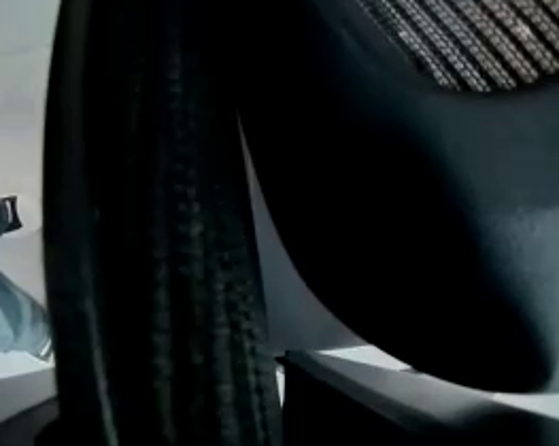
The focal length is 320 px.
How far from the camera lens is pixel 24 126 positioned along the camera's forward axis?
872 millimetres

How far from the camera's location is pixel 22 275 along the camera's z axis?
0.81 metres

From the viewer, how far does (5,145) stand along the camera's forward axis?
0.84 metres

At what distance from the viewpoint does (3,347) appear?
636mm

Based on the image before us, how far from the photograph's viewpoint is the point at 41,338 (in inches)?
28.47

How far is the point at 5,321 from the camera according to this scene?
0.61m

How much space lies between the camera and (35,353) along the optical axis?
28.76 inches
